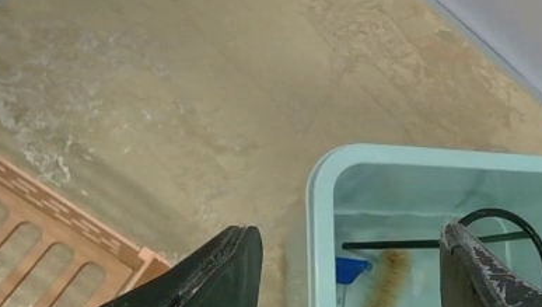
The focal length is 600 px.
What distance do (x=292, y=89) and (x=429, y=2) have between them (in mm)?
175

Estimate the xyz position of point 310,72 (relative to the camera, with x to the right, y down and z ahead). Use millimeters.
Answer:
(35, -68, 508)

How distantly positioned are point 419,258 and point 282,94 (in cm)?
17.4

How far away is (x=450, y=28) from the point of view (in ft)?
1.84

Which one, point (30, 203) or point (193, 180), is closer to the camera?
point (30, 203)

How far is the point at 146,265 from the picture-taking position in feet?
1.14

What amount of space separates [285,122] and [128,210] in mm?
135

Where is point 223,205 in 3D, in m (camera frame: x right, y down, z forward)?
(-0.033, 0.038, 0.458)

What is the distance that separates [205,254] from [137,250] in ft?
0.78

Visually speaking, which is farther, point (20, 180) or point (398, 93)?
point (398, 93)

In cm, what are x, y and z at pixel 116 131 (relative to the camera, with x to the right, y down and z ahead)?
(-10.7, -1.6, 45.6)

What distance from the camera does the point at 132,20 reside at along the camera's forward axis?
48.3 cm

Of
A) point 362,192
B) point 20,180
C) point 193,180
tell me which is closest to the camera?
point 20,180

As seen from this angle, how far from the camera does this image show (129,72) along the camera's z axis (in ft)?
1.54

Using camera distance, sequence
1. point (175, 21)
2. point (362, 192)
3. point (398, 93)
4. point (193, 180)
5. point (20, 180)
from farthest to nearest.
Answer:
point (398, 93), point (175, 21), point (193, 180), point (362, 192), point (20, 180)

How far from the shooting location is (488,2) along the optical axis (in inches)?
21.28

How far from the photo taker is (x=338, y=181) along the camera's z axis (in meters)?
0.34

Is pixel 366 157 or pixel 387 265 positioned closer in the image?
pixel 366 157

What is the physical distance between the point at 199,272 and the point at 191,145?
14.12 inches

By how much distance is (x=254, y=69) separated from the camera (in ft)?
1.63

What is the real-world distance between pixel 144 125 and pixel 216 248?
348 mm

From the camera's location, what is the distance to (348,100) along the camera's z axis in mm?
510

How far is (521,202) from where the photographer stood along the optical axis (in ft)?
1.35
